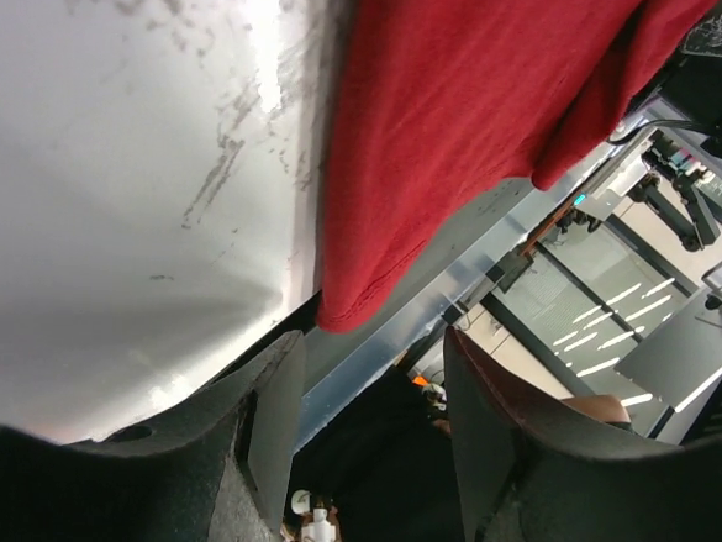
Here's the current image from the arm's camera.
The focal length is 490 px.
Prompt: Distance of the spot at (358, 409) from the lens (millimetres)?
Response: 952 millimetres

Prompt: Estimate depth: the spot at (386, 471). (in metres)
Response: 0.881 metres

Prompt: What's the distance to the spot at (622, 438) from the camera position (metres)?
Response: 0.067 metres

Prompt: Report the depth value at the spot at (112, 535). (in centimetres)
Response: 4.9 centimetres

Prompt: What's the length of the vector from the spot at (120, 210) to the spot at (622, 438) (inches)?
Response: 3.1 inches

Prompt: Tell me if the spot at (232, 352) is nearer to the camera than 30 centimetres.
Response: Yes

